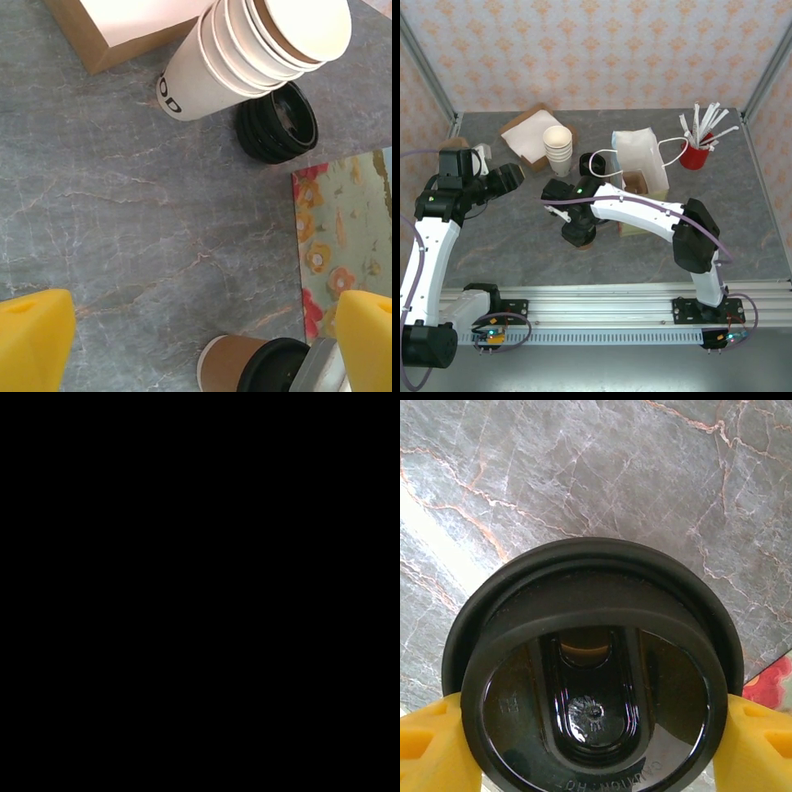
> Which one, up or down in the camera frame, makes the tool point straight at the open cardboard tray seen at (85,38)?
Up
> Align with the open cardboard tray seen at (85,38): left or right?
Left
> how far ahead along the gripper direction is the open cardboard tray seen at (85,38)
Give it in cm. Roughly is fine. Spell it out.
Twenty-seven centimetres
